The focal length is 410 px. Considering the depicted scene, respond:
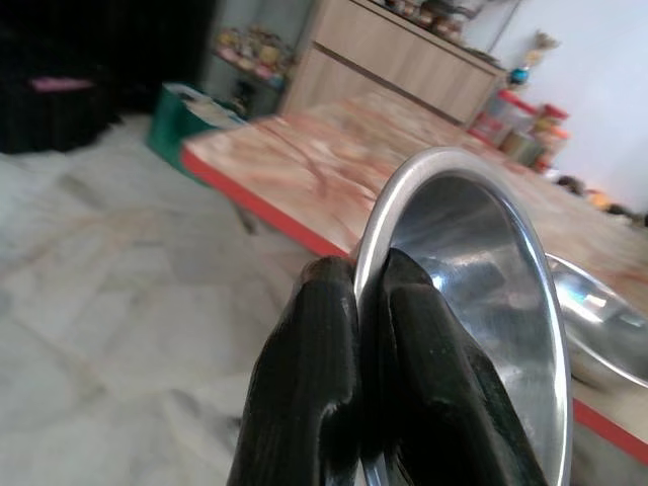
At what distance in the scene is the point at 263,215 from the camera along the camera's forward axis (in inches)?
15.84

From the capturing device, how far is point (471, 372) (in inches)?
2.42

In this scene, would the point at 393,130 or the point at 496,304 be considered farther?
the point at 393,130

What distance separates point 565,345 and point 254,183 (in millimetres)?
309

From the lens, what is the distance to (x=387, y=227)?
9.1 centimetres

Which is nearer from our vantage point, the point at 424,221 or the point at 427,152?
the point at 427,152

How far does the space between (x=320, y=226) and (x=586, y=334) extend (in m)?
0.290

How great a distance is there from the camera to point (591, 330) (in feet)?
1.376

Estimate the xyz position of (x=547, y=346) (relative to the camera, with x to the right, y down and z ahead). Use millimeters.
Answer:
(86, 41, 162)

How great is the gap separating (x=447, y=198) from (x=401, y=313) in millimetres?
78

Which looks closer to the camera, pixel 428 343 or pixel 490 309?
pixel 428 343

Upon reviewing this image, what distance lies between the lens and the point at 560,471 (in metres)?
0.145

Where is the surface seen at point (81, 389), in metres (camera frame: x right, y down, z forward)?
(-0.542, 0.323, 0.900)

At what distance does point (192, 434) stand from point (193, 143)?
2.460ft

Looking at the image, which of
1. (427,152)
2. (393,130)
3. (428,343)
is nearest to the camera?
(428,343)

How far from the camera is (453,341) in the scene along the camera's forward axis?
64 millimetres

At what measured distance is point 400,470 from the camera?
0.066 meters

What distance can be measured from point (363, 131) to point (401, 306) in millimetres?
654

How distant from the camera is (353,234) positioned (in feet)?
1.300

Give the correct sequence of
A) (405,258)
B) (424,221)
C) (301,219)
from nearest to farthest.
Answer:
(405,258)
(424,221)
(301,219)

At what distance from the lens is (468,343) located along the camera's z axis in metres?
0.066

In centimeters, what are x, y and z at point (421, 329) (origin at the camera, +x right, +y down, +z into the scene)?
(1.5, 1.4, 6.6)
